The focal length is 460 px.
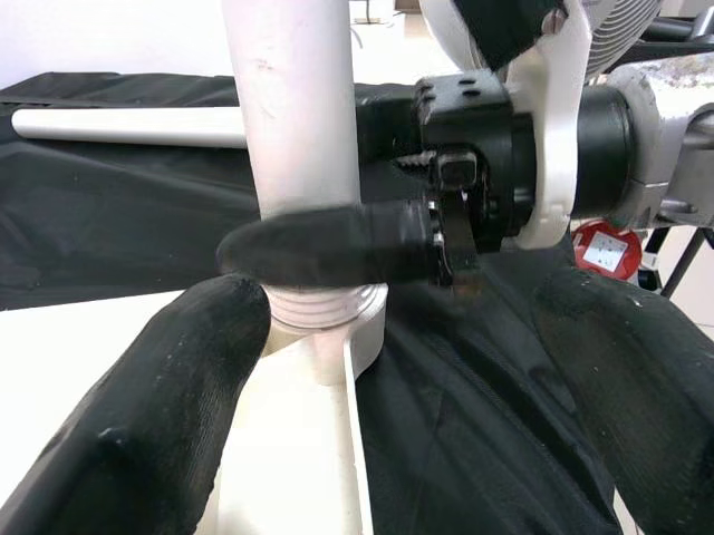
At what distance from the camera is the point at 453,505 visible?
0.175m

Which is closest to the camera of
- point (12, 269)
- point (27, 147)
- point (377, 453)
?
point (377, 453)

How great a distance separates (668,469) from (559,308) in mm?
34

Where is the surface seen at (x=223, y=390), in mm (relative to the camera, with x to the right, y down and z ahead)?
(-23, 21, 75)

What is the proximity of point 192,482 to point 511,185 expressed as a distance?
11.5cm

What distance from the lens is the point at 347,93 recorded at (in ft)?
0.464

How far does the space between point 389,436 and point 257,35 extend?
6.37 inches

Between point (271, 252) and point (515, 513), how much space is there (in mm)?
135

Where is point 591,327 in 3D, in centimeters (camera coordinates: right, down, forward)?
(4.1, 1.1, 8.0)

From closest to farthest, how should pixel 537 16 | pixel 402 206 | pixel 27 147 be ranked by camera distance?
pixel 537 16, pixel 402 206, pixel 27 147

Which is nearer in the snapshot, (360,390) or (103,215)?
(360,390)

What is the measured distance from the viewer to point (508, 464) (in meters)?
0.186

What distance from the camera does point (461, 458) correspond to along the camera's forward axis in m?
0.189

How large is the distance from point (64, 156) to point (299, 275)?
0.365 metres

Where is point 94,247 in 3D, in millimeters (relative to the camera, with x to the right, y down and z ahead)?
(-183, -12, 309)

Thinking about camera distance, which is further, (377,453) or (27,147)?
(27,147)

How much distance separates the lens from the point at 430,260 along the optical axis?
140 millimetres

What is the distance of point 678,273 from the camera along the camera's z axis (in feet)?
2.629

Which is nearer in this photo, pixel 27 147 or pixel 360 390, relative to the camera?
pixel 360 390

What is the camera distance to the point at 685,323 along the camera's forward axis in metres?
0.071

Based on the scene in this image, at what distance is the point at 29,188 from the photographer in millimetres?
377

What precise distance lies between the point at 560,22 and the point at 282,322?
0.137 metres

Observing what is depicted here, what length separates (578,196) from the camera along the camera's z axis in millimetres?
149
